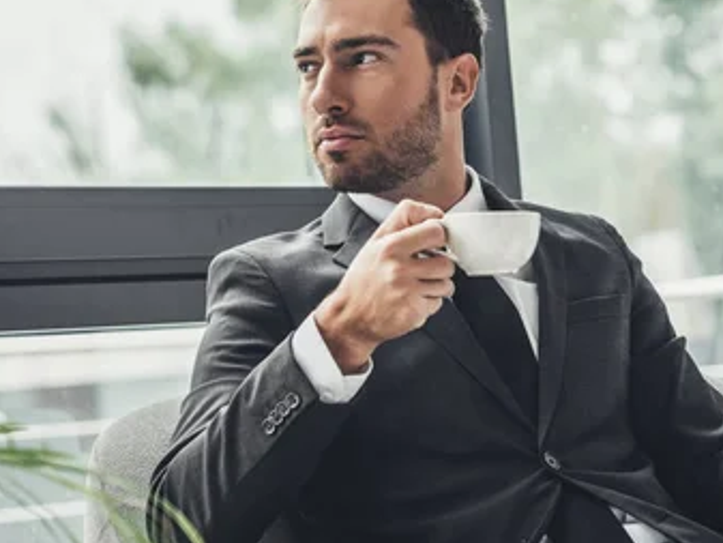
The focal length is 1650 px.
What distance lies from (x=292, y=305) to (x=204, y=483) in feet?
0.98

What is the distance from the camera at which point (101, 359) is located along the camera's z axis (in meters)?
2.42

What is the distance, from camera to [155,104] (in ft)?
8.15

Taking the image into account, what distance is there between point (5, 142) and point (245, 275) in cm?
56

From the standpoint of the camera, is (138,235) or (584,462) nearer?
(584,462)

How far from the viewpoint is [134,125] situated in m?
2.46

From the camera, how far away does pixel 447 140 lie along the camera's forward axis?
7.12 ft

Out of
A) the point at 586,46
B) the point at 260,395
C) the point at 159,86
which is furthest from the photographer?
the point at 586,46

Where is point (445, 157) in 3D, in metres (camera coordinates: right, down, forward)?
(0.11, -0.15, 2.16)

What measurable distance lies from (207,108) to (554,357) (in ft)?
2.66

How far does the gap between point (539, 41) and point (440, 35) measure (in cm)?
78

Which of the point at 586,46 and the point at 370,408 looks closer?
the point at 370,408

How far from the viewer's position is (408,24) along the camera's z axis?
216 cm

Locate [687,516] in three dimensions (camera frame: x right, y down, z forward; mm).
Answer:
(416, 312, 2119)

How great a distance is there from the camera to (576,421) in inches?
78.3

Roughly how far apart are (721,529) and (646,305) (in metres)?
0.30

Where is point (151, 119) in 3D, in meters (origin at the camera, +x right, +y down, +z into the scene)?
(-0.32, -0.23, 2.48)

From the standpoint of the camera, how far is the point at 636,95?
10.1 feet

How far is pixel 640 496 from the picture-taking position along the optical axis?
1.97 metres

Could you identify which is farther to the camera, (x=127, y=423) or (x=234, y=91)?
(x=234, y=91)

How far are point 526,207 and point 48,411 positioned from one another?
0.75m

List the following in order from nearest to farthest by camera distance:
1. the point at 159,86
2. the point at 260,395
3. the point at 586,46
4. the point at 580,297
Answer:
the point at 260,395, the point at 580,297, the point at 159,86, the point at 586,46

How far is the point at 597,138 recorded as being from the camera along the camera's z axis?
3.02m
